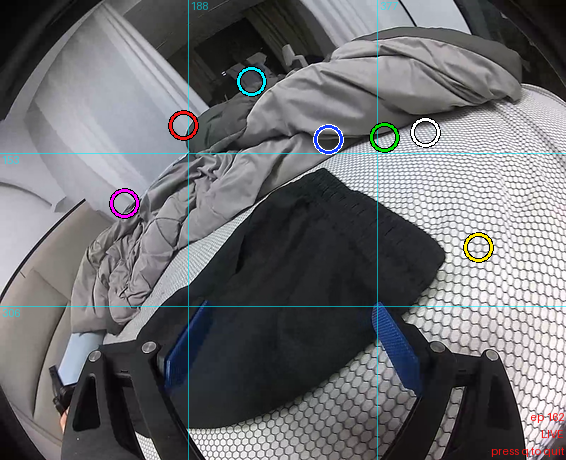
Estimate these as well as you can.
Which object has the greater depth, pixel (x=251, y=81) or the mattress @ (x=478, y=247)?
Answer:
Pixel (x=251, y=81).
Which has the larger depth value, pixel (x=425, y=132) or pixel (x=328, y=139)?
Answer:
Pixel (x=328, y=139).
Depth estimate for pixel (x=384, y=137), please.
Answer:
Around 363 millimeters.
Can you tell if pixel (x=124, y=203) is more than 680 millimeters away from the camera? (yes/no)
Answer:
Yes.
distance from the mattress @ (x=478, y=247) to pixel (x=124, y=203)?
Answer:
Around 2373 millimeters.
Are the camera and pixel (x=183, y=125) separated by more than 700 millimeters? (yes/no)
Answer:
Yes.
